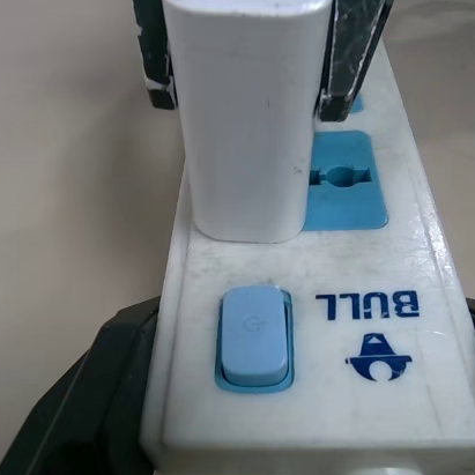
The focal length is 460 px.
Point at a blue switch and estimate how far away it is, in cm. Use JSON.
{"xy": [253, 360], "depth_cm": 7.2}
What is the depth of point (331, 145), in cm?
10.6
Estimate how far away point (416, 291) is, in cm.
8.2
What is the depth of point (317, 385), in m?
0.073
